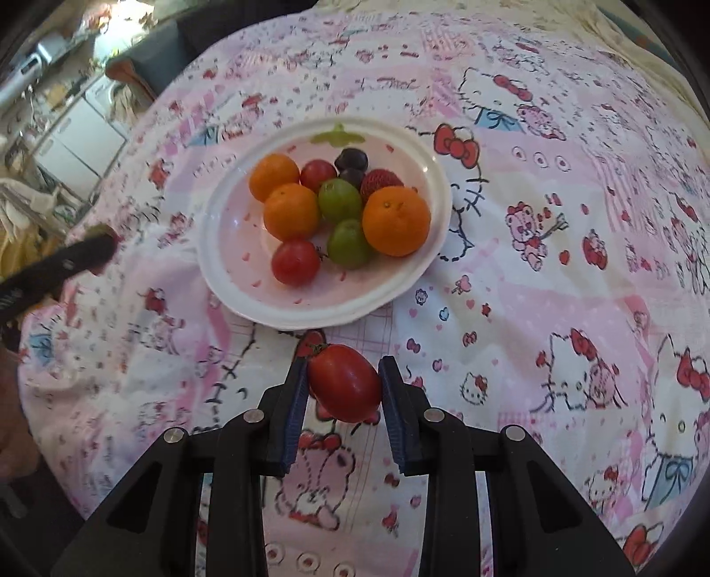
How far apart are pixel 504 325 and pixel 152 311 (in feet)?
0.892

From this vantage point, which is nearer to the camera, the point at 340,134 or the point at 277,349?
the point at 277,349

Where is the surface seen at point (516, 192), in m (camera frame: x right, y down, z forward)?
(0.131, -0.078, 0.167)

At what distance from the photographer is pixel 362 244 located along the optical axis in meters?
0.173

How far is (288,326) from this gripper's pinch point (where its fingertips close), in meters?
0.049

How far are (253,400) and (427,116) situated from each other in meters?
0.271

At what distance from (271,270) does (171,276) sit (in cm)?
9.5

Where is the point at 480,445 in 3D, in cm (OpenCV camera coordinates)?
(4.0, 4.5, 6.5)

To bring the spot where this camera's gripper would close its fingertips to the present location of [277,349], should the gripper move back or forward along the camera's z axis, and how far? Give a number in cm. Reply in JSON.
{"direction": "forward", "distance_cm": 5.1}

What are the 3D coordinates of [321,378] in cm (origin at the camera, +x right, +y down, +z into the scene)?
(-0.9, 3.5, 11.1)

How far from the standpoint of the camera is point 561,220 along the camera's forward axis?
0.492 feet

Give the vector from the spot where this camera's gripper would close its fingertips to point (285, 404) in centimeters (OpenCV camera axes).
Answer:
(-2.0, -0.1, -4.7)

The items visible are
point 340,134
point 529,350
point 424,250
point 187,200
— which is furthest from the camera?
point 187,200

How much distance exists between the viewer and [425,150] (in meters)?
0.186

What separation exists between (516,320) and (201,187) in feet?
1.000

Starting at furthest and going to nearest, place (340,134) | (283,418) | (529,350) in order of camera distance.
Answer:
(340,134)
(529,350)
(283,418)

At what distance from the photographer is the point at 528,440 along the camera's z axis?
57 millimetres

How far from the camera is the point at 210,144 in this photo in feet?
0.837

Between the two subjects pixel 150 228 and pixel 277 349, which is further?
pixel 150 228

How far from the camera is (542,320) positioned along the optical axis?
0.135m

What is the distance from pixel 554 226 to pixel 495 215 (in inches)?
1.91

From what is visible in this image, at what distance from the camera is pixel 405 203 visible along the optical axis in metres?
0.150

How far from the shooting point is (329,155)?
22.9cm

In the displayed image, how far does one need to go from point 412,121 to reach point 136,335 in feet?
1.058

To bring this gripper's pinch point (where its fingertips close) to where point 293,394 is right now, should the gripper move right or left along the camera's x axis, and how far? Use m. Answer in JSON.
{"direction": "left", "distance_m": 0.018}

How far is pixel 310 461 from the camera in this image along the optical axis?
0.139 m

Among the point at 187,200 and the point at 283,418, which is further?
the point at 187,200
